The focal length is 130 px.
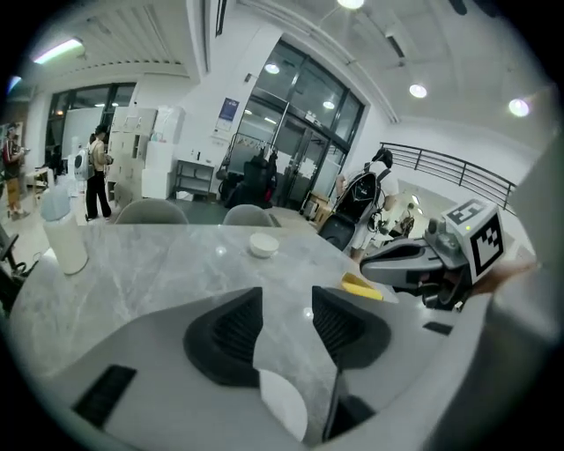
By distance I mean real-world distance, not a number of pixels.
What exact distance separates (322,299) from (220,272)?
12.64 inches

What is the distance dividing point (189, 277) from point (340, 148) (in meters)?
5.144

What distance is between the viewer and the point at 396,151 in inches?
143.90

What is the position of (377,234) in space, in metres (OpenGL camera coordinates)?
(1.230, -0.158, -1.557)

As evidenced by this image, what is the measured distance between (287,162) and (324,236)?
2.869 metres

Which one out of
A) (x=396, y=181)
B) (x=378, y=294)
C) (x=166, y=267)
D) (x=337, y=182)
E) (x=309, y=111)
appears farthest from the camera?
(x=309, y=111)

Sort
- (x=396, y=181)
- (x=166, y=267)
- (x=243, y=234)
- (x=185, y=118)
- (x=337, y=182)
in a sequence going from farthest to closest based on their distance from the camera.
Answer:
1. (x=185, y=118)
2. (x=337, y=182)
3. (x=396, y=181)
4. (x=243, y=234)
5. (x=166, y=267)

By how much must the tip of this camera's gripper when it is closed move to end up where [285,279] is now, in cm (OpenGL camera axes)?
(-0.8, -12.0, -27.5)

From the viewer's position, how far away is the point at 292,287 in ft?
1.195

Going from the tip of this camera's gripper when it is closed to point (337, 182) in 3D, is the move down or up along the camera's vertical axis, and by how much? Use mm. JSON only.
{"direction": "up", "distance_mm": 512}

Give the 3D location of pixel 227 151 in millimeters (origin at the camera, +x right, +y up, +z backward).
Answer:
(-1242, 1560, -2533)

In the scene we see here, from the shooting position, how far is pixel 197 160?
222.4cm

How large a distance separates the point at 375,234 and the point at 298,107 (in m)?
3.642

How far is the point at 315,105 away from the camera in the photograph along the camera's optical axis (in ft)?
9.977

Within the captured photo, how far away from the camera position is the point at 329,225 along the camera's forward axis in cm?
130.5

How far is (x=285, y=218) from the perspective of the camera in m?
3.261

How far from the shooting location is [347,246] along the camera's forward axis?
3.858 ft

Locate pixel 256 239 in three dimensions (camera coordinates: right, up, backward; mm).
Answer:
(-100, -56, -447)

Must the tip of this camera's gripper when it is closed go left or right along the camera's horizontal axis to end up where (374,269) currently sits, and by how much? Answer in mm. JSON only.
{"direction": "right", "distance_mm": 107}

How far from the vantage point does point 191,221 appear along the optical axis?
1.780 meters

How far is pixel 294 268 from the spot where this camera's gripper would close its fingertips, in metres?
0.357

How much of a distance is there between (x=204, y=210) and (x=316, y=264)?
238.7 centimetres

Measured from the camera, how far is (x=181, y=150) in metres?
2.056

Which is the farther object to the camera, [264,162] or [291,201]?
[291,201]

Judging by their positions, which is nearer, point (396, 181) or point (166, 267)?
point (166, 267)

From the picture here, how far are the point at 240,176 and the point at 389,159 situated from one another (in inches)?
114.05

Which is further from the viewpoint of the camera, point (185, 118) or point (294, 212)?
point (294, 212)
